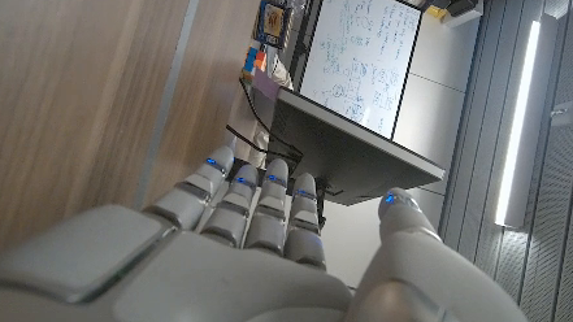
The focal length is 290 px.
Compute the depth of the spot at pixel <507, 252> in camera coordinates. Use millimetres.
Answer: About 1541 mm.
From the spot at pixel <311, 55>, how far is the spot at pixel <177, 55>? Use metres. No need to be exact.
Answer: About 1.88 m.
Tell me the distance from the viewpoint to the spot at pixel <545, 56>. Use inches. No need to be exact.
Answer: About 62 in.
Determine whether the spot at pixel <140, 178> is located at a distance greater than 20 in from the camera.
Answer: No.
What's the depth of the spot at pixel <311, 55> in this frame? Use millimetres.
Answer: About 2049 mm.
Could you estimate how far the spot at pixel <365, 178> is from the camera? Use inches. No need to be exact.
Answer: About 27 in.
